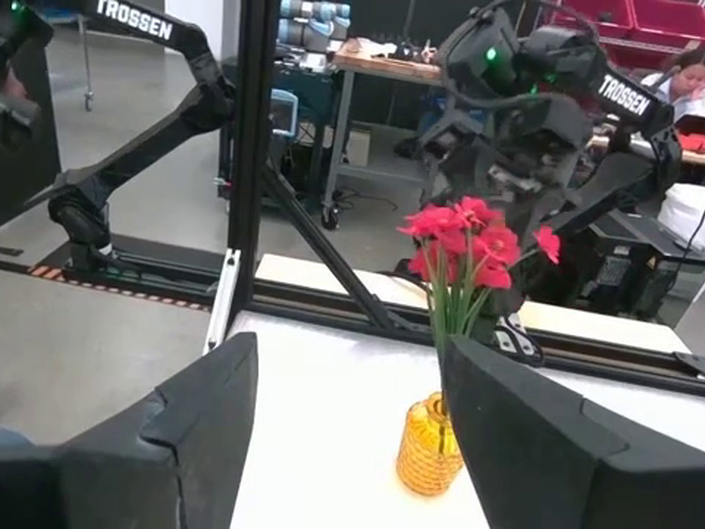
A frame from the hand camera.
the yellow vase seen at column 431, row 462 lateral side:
right
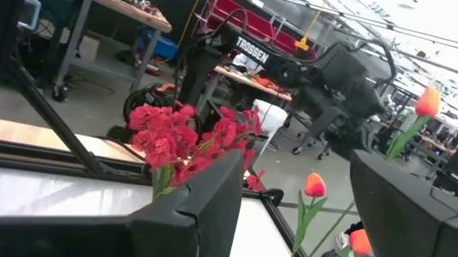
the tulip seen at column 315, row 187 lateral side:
right
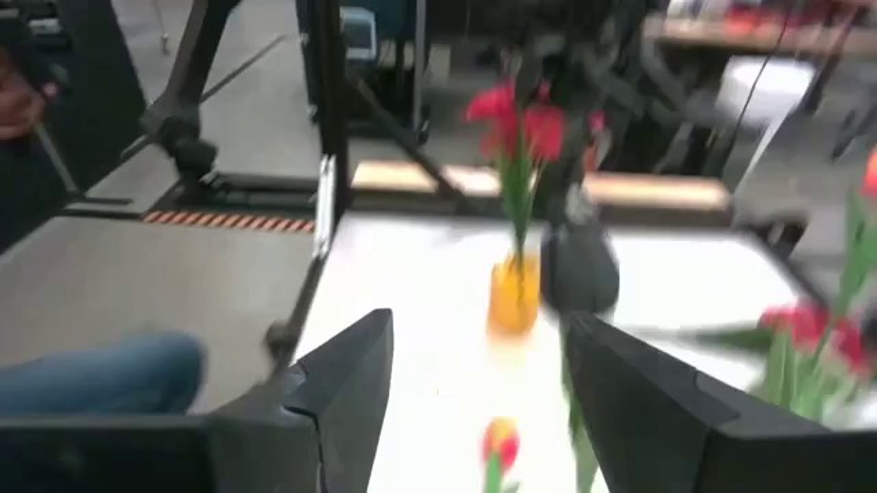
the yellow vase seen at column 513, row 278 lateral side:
right
